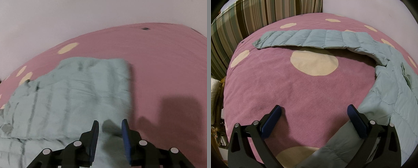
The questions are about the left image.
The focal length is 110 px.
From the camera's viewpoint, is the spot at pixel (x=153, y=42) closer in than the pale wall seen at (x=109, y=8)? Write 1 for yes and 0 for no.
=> 1
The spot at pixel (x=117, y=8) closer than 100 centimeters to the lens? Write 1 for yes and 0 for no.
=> 1
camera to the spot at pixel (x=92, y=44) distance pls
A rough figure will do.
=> 42 centimeters
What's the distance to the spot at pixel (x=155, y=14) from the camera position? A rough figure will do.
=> 47 centimeters
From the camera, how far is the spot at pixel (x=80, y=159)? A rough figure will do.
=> 6 centimeters
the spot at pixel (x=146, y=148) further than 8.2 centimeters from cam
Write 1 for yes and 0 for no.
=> 0
